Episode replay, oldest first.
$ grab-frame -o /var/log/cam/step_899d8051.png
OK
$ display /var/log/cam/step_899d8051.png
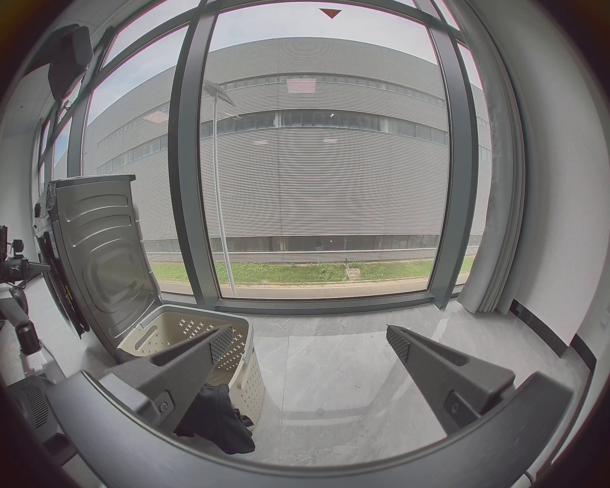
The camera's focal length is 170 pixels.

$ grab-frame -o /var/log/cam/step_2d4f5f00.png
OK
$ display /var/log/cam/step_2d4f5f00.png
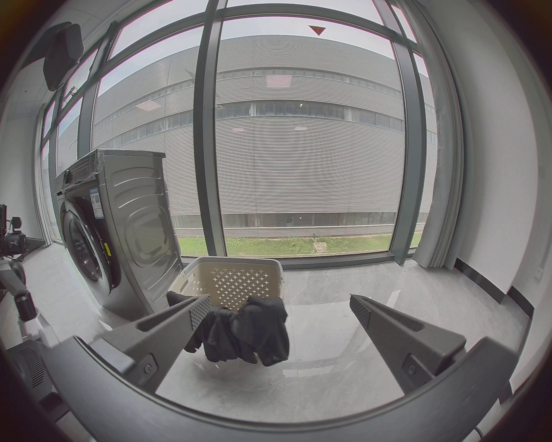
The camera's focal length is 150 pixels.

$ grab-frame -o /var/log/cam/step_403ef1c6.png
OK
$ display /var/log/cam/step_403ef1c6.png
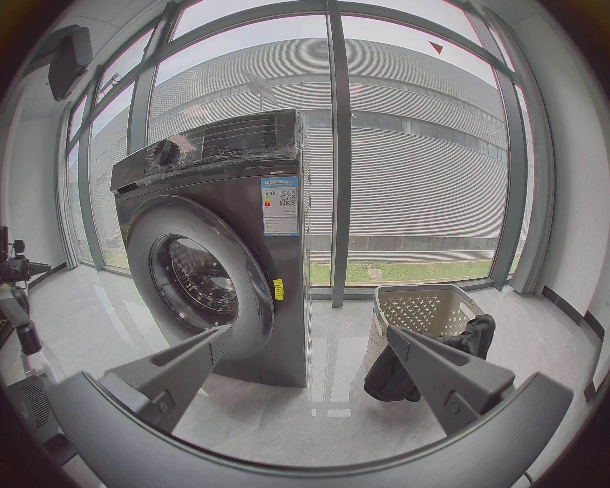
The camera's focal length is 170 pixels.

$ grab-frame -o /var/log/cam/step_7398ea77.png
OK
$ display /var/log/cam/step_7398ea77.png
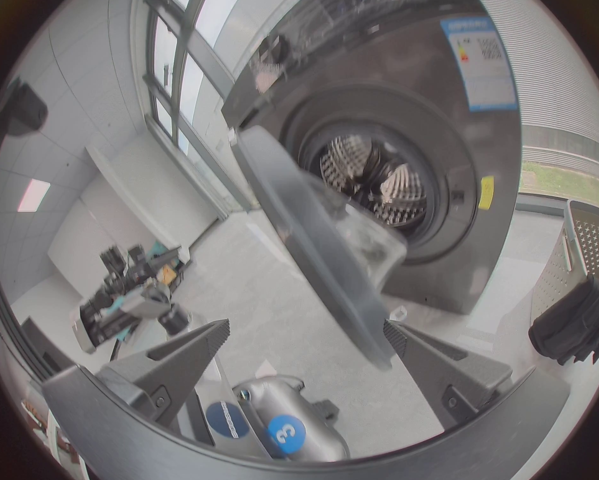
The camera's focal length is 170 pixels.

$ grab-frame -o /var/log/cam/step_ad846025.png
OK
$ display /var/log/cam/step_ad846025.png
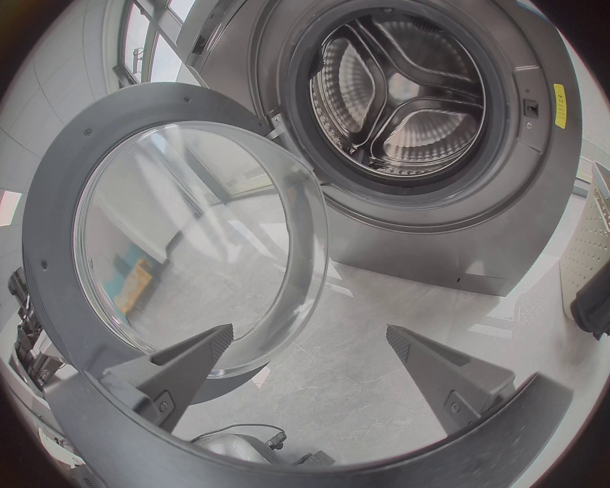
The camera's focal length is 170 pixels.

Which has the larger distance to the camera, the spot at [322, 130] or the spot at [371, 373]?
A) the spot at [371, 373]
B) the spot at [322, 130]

A

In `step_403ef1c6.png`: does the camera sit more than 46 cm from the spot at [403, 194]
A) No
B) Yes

B

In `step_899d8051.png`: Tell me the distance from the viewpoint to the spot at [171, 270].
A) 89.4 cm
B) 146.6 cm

A

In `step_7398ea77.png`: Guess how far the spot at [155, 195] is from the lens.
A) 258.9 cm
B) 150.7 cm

A

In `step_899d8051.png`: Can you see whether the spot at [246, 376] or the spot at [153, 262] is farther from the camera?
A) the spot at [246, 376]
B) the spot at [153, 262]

B

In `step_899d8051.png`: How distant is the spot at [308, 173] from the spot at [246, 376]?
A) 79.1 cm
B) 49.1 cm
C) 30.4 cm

A

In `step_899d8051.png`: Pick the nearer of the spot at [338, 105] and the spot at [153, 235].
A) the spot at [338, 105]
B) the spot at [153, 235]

A

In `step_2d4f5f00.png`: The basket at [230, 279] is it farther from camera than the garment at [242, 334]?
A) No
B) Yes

B

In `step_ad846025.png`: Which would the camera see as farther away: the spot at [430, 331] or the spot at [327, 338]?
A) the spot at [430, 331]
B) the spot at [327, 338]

B

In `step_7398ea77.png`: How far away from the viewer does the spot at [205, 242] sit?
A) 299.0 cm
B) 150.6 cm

A

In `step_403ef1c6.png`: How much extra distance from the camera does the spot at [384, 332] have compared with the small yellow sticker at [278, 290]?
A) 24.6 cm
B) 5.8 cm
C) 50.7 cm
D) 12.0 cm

B

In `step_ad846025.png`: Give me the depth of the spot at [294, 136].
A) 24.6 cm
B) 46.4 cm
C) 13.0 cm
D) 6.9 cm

A

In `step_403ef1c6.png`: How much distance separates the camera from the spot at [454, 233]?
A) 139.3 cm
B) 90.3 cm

B

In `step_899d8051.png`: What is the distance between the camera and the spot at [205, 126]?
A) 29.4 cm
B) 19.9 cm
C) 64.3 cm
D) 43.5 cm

C

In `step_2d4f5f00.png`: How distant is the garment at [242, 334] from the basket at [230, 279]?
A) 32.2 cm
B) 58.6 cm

A

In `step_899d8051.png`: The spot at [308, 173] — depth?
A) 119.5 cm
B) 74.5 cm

B

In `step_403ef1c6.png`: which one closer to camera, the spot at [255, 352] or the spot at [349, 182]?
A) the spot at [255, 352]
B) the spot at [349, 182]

A

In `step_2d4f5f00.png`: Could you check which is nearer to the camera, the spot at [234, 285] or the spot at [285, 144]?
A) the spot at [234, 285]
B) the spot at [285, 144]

A

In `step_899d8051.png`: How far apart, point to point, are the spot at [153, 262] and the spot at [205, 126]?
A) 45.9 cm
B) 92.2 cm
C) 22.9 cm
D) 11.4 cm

B

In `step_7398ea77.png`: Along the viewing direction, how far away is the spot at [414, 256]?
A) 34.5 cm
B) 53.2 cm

A

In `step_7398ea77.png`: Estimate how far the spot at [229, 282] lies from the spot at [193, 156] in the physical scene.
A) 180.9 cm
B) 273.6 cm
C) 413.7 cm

B

